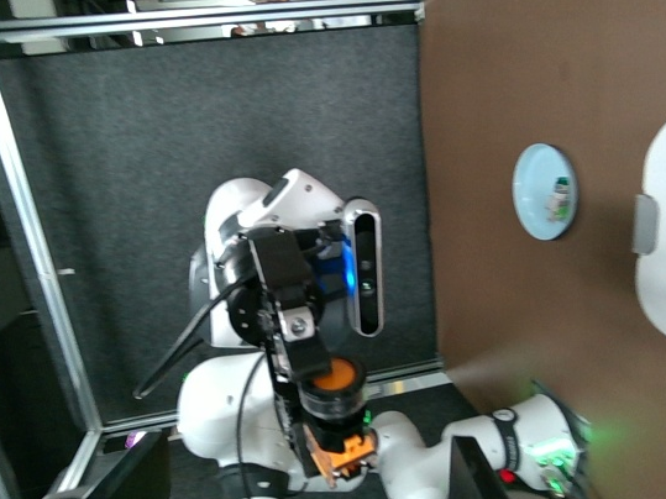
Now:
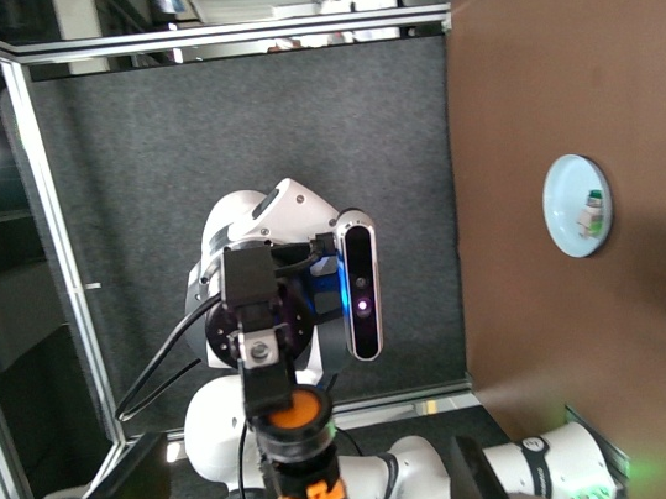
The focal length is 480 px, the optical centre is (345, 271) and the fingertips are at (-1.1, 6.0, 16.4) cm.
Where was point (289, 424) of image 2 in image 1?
[330, 386]
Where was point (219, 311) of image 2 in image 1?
[243, 293]
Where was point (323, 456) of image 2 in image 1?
[358, 414]
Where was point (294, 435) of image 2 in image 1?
[335, 396]
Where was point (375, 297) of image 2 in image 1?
[377, 278]
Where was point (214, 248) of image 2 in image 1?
[226, 235]
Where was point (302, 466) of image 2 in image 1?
[340, 422]
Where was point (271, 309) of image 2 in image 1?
[304, 289]
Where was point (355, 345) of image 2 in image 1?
[359, 322]
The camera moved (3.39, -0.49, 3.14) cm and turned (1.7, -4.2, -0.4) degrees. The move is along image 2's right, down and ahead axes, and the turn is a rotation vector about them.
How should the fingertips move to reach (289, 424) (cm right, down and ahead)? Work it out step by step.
Same point in image 1: (330, 386)
Lens distortion: small
Without the rotation = (330, 386) rotated by (-1.7, 4.2, 0.4) degrees = (364, 401)
Parallax in x = 364 - 289 = 75 px
Pixels from centre = 364 - 345 = 19 px
Depth = (focal length * move right - pixels from centre * move ahead) / parallax = (480 * 3.39 - 19 * 3.14) / 75 = (1627.2 - 59.66) / 75 = 1567.54 / 75 = 20.9 cm
Right of the camera = (x - centre x) * depth / focal length = (289 - 345) * 20.9 / 480 = -2.4 cm
Down from the camera = (y - centre y) * depth / focal length = (424 - 271) * 20.9 / 480 = 6.7 cm
Offset = (right, down, depth) - fingertips = (-2.4, 6.7, 20.9) - (-1.1, 6.0, 16.4) = (-1.3, 0.7, 4.5) cm
Between the fingers? no
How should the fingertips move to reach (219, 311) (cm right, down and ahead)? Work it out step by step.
Same point in image 1: (243, 293)
Lens distortion: small
Without the rotation = (243, 293) rotated by (-1.7, 4.2, 0.4) degrees = (279, 306)
Parallax in x = 279 - 219 = 60 px
Pixels from centre = 279 - 345 = -66 px
Depth = (focal length * move right - pixels from centre * move ahead) / parallax = (480 * 3.39 - (-66) * 3.14) / 60 = (1627.2 - (-207.24)) / 60 = 1834.44 / 60 = 30.6 cm
Right of the camera = (x - centre x) * depth / focal length = (219 - 345) * 30.6 / 480 = -8.0 cm
Down from the camera = (y - centre y) * depth / focal length = (311 - 271) * 30.6 / 480 = 2.5 cm
Offset = (right, down, depth) - fingertips = (-8.0, 2.5, 30.6) - (-1.1, 6.0, 16.4) = (-6.9, -3.5, 14.2) cm
Between the fingers? no
